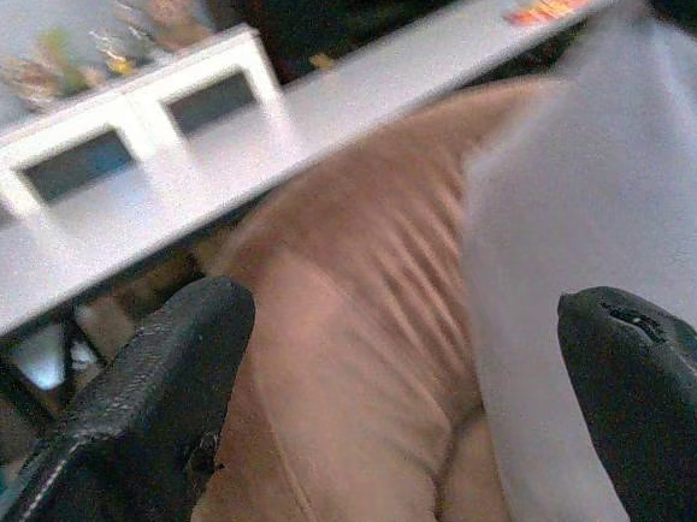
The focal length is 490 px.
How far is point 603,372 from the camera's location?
3.31 inches

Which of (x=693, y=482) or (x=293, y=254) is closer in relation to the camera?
(x=693, y=482)

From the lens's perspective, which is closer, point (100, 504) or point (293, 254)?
point (100, 504)

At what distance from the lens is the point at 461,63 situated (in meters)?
0.869

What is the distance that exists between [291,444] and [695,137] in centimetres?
35.7

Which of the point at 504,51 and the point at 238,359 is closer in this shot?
the point at 238,359

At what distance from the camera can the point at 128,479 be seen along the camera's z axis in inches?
2.40

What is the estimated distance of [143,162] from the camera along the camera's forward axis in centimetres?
110.3

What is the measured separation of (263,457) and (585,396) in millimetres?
360

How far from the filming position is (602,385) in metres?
0.084

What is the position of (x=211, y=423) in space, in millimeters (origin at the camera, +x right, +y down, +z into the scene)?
(-23, 27, 81)

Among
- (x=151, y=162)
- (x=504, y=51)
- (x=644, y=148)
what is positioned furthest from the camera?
(x=151, y=162)

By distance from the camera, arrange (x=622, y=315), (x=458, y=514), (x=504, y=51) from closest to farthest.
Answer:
(x=622, y=315), (x=458, y=514), (x=504, y=51)

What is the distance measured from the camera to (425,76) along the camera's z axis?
87.4 centimetres

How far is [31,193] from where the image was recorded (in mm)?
1087

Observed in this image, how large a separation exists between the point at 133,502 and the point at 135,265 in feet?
2.021

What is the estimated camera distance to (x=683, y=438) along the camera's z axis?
2.57 inches

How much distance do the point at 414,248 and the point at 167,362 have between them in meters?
0.559

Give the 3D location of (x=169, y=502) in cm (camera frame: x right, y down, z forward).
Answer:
(-2.5, 3.4, 6.9)

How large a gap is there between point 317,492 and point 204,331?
368 mm

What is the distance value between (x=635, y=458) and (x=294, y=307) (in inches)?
17.99

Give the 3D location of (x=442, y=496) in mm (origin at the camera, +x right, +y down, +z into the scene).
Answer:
(114, 285, 583)

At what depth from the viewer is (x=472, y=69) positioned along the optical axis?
82.1cm
